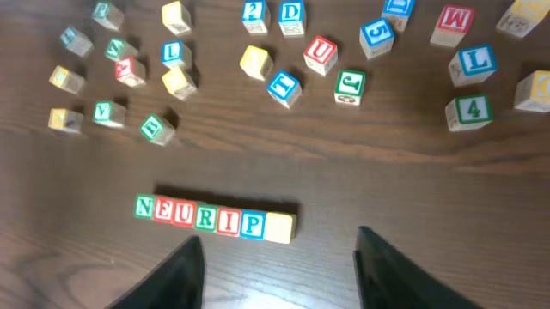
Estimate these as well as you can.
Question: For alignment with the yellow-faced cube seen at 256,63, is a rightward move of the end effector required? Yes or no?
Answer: No

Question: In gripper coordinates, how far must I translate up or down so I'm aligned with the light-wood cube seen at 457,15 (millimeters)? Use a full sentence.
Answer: The up/down move of the end effector in its own frame that lines it up with the light-wood cube seen at 457,15 is 83 millimetres up.

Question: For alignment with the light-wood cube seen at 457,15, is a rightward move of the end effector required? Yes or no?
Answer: Yes

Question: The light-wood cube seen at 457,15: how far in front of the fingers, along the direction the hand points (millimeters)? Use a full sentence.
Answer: Moving straight along its axis, the tool tip reaches the level of the light-wood cube seen at 457,15 after 265 millimetres.

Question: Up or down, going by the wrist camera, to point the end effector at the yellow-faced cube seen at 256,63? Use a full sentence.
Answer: In my own camera frame, to point at the yellow-faced cube seen at 256,63 I have to go up.

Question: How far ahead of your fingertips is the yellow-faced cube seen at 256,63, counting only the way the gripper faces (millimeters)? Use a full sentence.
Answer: The yellow-faced cube seen at 256,63 lies ahead of the gripper tips, along the gripper axis, by 300 millimetres.

